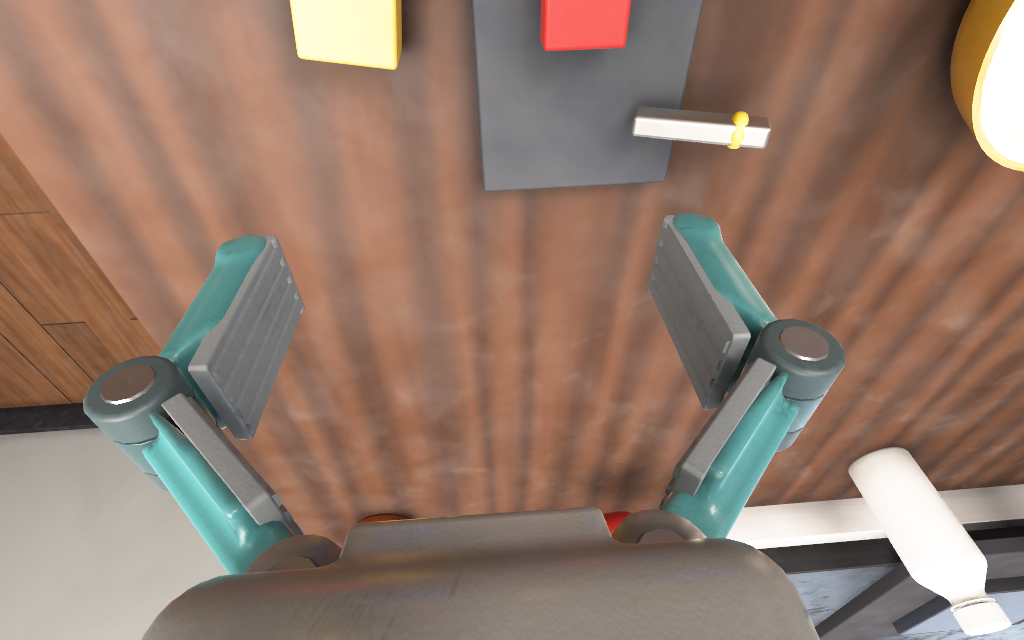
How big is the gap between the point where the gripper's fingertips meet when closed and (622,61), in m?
0.152

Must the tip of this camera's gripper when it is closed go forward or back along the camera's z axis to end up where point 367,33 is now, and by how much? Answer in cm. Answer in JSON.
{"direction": "forward", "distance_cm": 6.6}

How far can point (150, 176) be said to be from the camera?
0.859 ft

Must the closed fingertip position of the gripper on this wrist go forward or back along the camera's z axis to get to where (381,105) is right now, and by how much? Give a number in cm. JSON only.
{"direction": "forward", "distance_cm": 11.1}

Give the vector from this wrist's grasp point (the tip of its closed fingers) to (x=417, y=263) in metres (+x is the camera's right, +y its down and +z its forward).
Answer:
(-0.049, -0.019, 0.178)

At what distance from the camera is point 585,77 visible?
0.769ft

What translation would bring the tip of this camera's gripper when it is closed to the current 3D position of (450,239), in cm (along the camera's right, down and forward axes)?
(-2.7, -3.3, 16.8)

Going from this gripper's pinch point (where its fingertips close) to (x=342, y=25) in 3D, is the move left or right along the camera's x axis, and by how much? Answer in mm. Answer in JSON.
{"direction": "left", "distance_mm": 57}

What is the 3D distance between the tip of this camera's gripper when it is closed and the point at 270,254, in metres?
0.050

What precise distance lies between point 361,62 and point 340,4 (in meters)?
0.021

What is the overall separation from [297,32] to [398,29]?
0.129 feet

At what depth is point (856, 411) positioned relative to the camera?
18.50 inches

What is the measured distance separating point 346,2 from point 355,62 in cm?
2.1

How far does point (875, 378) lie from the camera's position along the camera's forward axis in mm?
435

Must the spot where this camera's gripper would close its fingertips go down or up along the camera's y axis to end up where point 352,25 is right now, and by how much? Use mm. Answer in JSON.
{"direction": "up", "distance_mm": 100}

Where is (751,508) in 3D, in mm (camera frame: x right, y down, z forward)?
(283, 223, 596)

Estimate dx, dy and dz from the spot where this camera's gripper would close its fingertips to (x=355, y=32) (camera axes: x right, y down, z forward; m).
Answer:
(-0.052, -0.098, 0.065)

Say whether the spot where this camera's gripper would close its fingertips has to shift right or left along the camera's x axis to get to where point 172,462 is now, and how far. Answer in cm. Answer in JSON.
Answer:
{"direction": "left", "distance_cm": 4.8}

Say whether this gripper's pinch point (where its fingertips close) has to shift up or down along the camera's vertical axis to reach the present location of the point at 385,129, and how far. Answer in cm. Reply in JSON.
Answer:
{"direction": "up", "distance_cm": 8.0}

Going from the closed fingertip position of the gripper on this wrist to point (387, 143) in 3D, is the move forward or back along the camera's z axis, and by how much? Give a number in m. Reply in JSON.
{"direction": "forward", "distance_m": 0.124}
